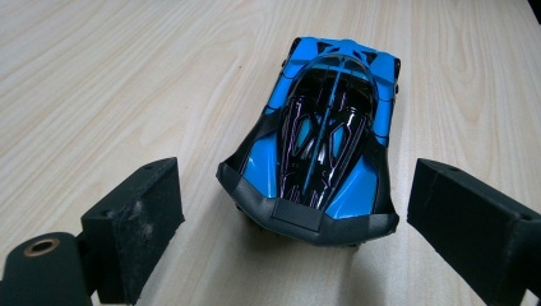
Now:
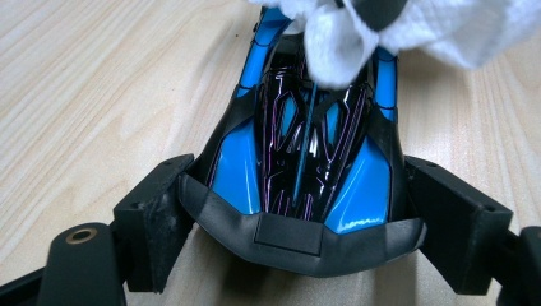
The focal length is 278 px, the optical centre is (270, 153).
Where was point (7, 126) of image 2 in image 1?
[42, 131]
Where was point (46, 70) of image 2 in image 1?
[77, 86]
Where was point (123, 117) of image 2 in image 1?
[143, 128]
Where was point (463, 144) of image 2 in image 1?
hidden
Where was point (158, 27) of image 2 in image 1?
[174, 56]
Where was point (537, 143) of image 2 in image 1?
[473, 161]
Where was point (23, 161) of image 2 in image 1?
[57, 159]
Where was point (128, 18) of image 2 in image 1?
[148, 47]
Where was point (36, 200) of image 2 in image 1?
[68, 192]
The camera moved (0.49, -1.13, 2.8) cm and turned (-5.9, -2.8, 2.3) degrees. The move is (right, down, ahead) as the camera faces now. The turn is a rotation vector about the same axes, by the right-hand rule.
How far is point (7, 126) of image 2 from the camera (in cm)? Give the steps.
Same point in image 1: (42, 131)
Lens distortion: small
Corrected for the turn = (42, 131) rotated by (5.9, 2.8, -2.3) degrees = (60, 112)
Parallax in x = 60 - 7 = 53 px
Pixels from centre = 60 - 270 = -210 px
Depth = (focal length × move right - pixels from centre × move ahead) / parallax = (278 × 0.49 - (-210) × 2.8) / 53 = (136.22 - (-588)) / 53 = 724.22 / 53 = 13.7 cm
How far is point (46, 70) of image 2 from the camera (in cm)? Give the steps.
Same point in image 1: (77, 86)
Lens distortion: small
Corrected for the turn = (77, 86) rotated by (5.9, 2.8, -2.3) degrees = (88, 65)
Parallax in x = 88 - 46 = 42 px
Pixels from centre = 88 - 270 = -182 px
Depth = (focal length × move right - pixels from centre × move ahead) / parallax = (278 × 0.49 - (-182) × 2.8) / 42 = (136.22 - (-509.6)) / 42 = 645.82 / 42 = 15.4 cm
